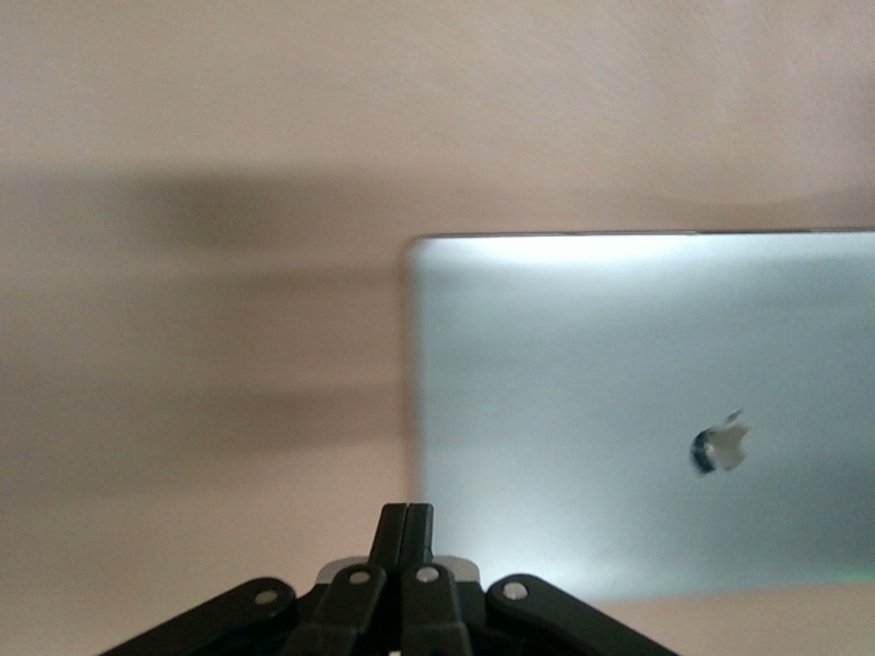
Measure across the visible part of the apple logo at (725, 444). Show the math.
True size ≈ 3.3 cm
Endpoints: (693, 464), (747, 432)
Size in pixels = √((747 - 693)² + (464 - 432)²) = 63 px
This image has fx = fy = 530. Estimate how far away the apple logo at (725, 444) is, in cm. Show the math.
Distance from the camera = focal length × true size / size in pixels = 530 × 3.3 / 63 = 27.8 cm
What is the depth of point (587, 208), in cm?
23.1
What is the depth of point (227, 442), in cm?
25.1
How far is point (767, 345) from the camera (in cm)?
26.5
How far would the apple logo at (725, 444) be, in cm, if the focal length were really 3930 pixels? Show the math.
Distance from the camera = focal length × true size / size in pixels = 3930 × 3.3 / 63 = 205.9 cm
